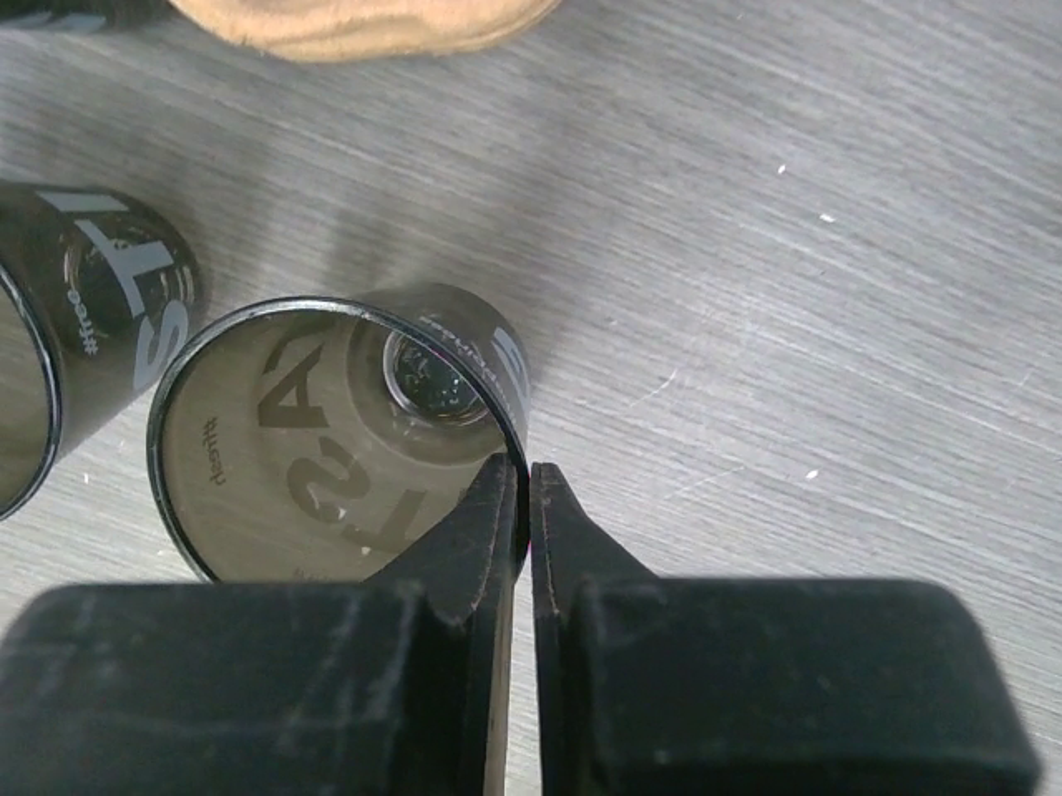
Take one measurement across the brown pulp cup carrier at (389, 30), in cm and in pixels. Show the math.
True size ~ 6.9 cm
Edges: (208, 30), (521, 30)
Size in pixels = 521 - 208 = 313 px
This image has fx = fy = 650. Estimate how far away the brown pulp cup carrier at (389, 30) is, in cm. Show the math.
Depth = focal length * true size / size in pixels = 650 * 6.9 / 313 = 14.3 cm
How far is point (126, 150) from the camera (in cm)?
21.1
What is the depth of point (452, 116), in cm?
20.2
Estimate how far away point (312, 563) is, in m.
0.174
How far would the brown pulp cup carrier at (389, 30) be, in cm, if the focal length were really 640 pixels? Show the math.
Depth = focal length * true size / size in pixels = 640 * 6.9 / 313 = 14.1 cm
